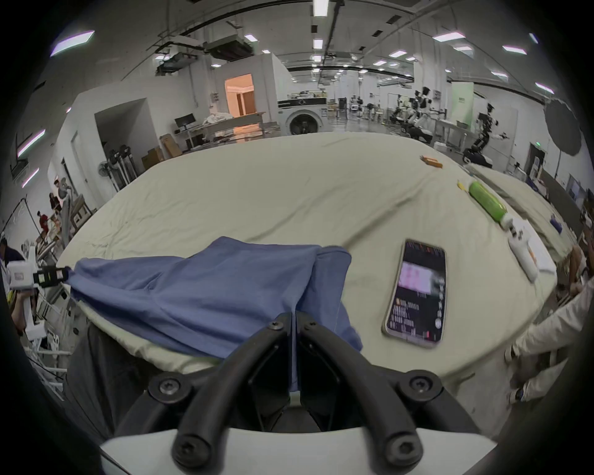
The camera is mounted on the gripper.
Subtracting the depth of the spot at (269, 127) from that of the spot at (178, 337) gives -545 cm.
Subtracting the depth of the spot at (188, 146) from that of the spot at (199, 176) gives -428 cm.
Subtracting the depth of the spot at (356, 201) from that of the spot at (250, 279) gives -12 cm.
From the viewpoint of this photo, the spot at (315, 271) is 22 cm away.
